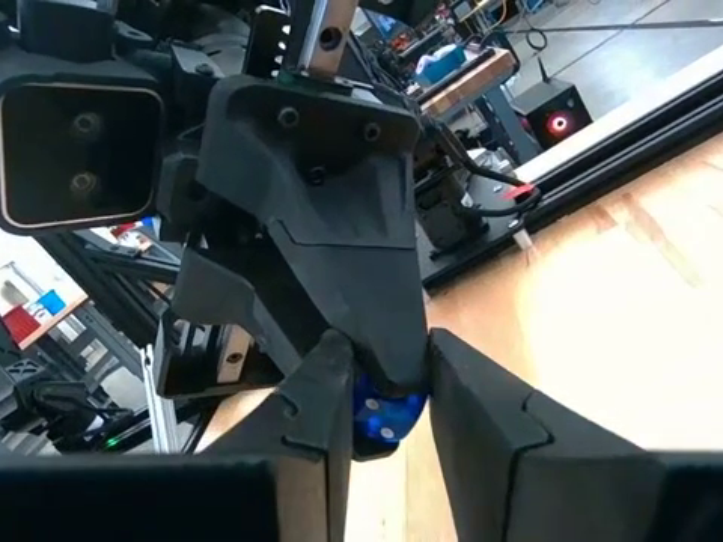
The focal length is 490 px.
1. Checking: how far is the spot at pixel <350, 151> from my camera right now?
5.0 inches.
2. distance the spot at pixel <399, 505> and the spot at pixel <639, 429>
5.3 inches.
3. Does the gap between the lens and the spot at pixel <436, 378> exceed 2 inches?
Yes.
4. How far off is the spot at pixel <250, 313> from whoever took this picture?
5.5 inches.
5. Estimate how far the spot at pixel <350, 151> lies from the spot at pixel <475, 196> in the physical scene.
15.0 inches.
